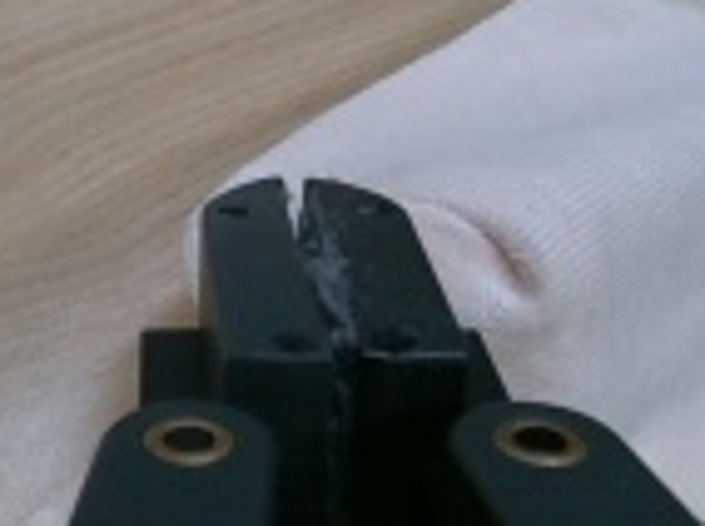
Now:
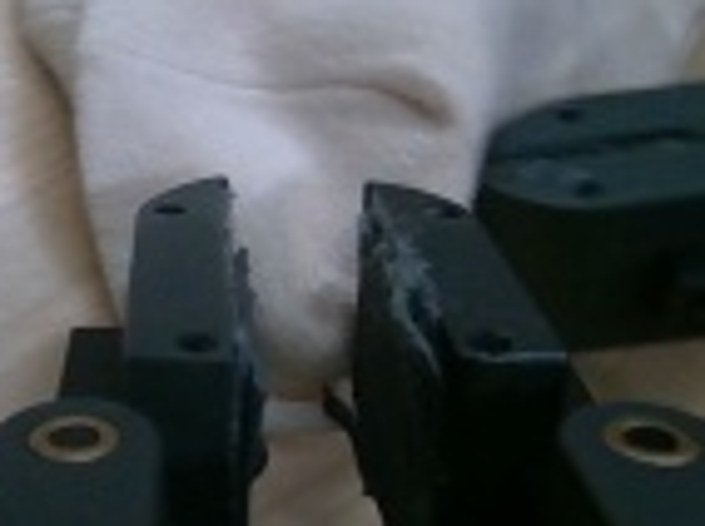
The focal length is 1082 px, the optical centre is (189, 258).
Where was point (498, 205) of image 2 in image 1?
moved
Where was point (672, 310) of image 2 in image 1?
moved
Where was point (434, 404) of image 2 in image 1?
on the gripper
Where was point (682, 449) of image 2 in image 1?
on the gripper
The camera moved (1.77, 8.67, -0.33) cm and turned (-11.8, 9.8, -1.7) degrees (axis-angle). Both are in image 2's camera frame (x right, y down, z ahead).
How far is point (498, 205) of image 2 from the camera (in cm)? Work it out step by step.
Match in image 1: it moved, so can't triangulate
Estimated depth ≈ 10.1 cm
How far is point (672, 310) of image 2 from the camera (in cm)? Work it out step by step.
Match in image 1: it moved, so can't triangulate
Estimated depth ≈ 10.3 cm
